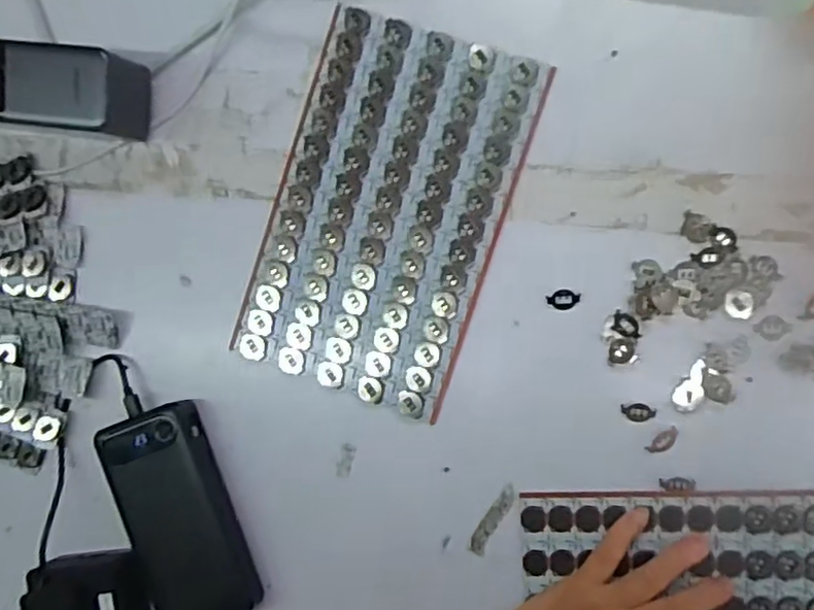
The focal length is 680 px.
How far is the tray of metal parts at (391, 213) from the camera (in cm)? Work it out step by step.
Edge pixels: (446, 34), (335, 387)
Actual size ≈ 25.5 cm
Size in the image = √((446 − 335)² + (387 − 34)²) = 370 px
Depth = focal length × actual size ÷ size in the image = 680 × 25.5 ÷ 370 = 46.9 cm
